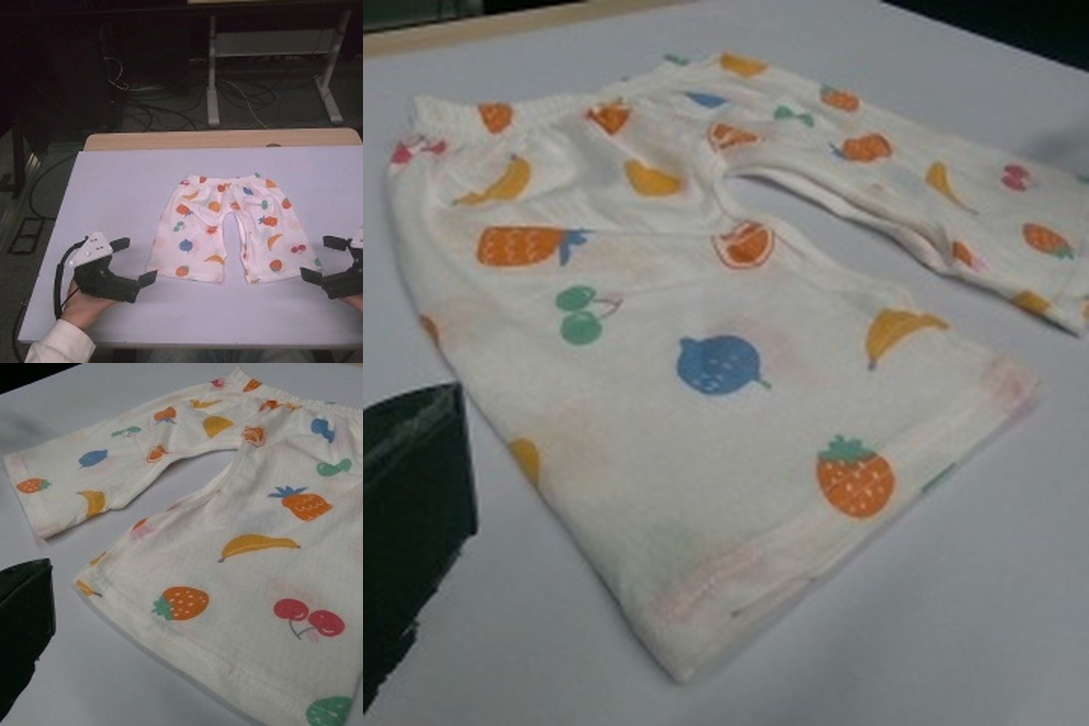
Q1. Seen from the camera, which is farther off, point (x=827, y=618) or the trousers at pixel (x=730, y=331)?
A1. the trousers at pixel (x=730, y=331)

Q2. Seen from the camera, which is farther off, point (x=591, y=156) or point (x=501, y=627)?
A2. point (x=591, y=156)

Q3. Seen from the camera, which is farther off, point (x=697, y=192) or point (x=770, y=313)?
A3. point (x=697, y=192)

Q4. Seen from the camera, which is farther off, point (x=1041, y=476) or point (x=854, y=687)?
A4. point (x=1041, y=476)

